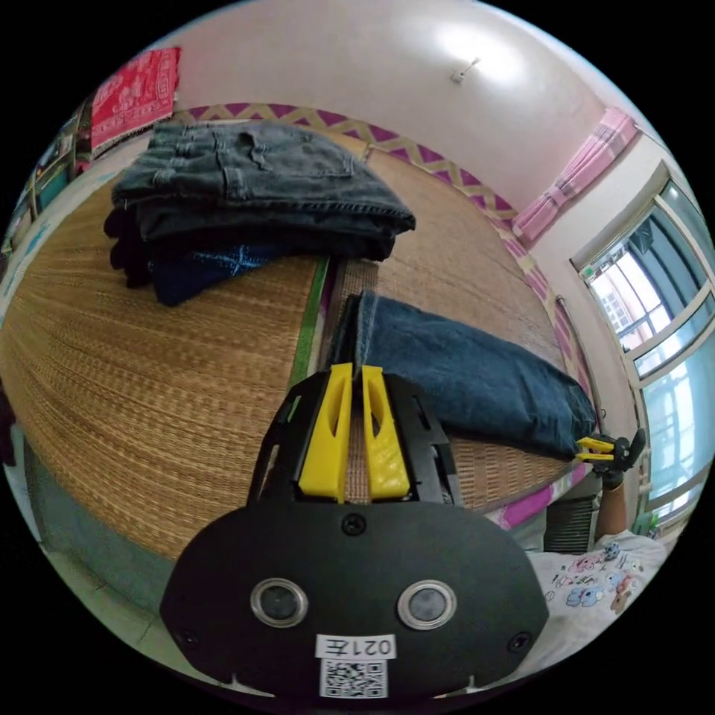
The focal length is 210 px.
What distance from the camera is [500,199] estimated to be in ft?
5.203

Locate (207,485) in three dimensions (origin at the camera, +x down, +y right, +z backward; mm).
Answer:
(128, -163, -166)

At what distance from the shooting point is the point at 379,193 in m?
0.288

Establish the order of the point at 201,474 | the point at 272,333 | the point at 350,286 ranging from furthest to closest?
1. the point at 350,286
2. the point at 272,333
3. the point at 201,474

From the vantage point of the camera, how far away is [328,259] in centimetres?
35.9

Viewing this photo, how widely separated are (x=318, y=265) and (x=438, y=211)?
90.8cm

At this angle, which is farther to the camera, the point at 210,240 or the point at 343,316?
the point at 343,316

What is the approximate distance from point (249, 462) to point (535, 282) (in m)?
1.841

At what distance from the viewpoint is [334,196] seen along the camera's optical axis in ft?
0.789

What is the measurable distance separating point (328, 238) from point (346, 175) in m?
0.123

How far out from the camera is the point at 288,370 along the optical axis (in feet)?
0.829

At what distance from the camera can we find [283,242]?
27.0cm

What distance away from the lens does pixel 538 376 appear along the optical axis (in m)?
0.492

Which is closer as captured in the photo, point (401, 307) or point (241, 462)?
point (241, 462)

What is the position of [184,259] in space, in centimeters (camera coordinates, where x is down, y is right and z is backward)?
(-13.9, -23.5, -19.9)

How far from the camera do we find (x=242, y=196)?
6.59 inches

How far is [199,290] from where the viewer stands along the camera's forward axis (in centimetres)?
23.2

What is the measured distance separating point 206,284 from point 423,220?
2.599 ft

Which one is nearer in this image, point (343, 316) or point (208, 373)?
point (208, 373)

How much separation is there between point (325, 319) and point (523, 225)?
254.7cm

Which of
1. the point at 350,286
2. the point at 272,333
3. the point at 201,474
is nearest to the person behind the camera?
the point at 201,474

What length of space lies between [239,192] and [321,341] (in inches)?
8.70

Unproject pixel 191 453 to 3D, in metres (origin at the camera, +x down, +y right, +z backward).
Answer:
(0.096, -0.184, -0.171)
